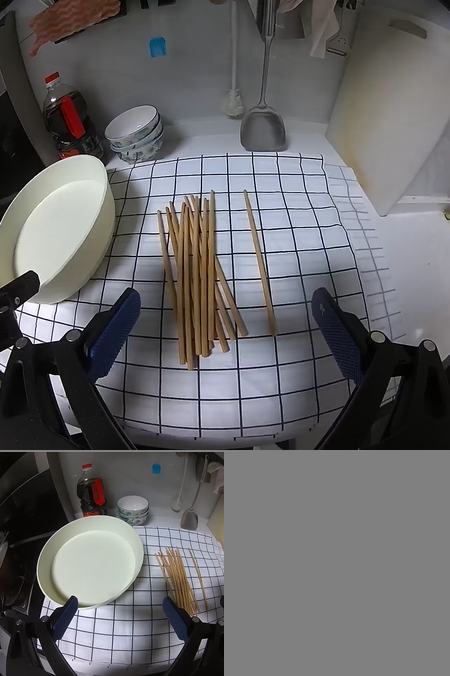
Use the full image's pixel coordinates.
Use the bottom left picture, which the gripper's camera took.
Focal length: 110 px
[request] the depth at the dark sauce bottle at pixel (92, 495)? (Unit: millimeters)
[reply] 291 mm
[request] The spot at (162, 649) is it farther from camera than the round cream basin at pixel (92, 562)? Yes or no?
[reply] no
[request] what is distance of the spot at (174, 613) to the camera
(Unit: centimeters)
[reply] 7.3 cm
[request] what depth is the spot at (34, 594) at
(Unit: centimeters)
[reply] 28.7 cm
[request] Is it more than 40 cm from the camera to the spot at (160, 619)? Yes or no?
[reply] no
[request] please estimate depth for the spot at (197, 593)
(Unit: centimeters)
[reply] 23.5 cm
